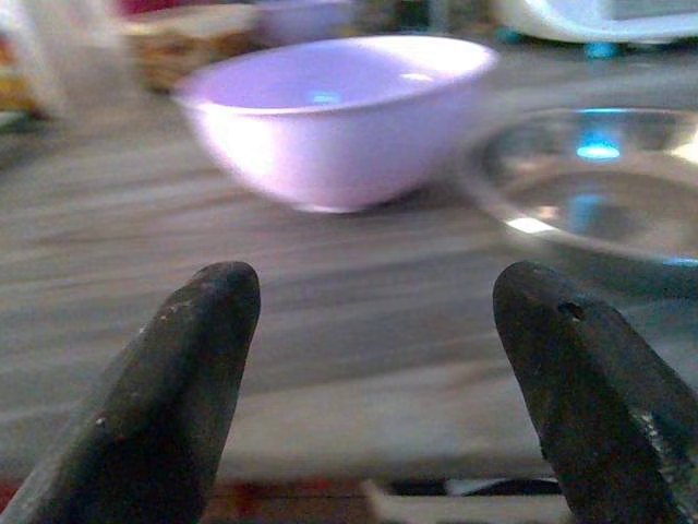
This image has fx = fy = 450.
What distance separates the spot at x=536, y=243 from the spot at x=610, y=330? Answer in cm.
Somewhere around 12.4 centimeters.
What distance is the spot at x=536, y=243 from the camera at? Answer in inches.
That's 7.3 inches.
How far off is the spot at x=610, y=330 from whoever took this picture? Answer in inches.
It's roughly 2.7 inches from the lens.
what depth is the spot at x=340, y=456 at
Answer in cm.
Close to 12.7 centimeters.
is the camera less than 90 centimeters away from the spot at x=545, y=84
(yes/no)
yes
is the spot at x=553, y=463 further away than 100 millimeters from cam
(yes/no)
no
